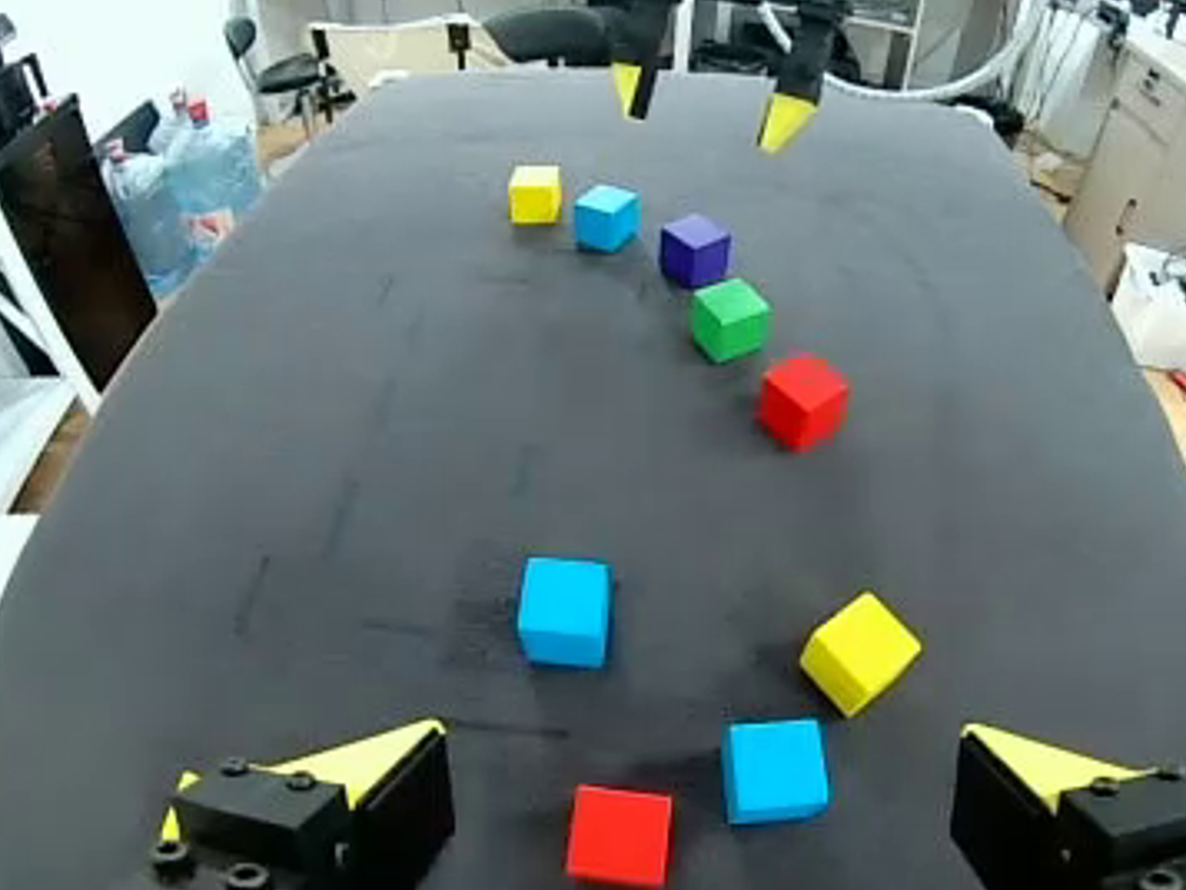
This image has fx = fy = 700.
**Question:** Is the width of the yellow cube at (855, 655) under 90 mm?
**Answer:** Yes

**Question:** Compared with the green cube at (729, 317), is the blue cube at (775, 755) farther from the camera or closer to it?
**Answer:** Closer

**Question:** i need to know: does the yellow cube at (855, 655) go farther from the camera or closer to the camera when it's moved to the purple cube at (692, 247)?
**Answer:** Farther

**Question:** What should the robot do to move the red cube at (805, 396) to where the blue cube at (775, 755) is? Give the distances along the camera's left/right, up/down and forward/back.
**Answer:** 24 mm to the left, then 130 mm down, then 102 mm back

